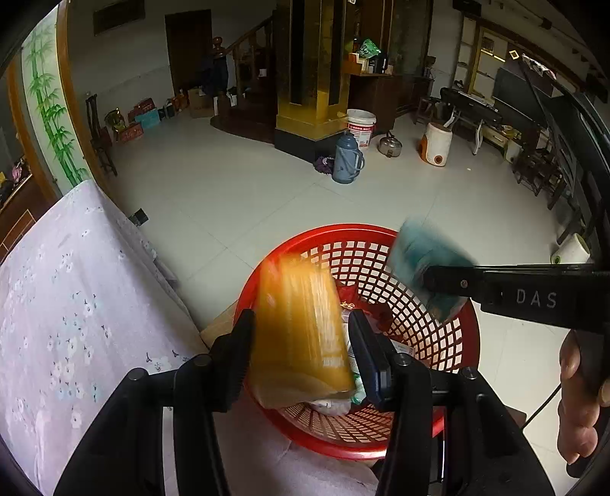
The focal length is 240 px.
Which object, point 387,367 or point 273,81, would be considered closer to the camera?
point 387,367

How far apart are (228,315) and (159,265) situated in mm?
596

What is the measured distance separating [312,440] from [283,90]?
78.93 inches

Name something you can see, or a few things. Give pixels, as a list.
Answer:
- orange box (300, 324)
- red basket (454, 316)

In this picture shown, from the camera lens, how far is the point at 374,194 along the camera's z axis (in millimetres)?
1591

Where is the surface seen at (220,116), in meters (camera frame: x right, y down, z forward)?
(-1.078, -1.765, 2.519)

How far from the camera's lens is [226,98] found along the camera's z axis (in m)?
2.470

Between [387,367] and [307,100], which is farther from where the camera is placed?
[307,100]

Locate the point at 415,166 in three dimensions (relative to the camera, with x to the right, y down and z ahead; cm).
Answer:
(104.4, -81.0, 190.6)

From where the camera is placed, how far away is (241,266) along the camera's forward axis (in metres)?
1.176

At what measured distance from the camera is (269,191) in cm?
158.0

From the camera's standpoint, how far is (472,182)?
186.2cm

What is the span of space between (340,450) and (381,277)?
0.192m

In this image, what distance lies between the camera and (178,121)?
286.2cm

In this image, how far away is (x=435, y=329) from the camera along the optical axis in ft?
0.679

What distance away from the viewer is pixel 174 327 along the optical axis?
197mm

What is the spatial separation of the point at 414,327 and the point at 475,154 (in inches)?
135.01

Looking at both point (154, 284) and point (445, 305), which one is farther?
point (154, 284)
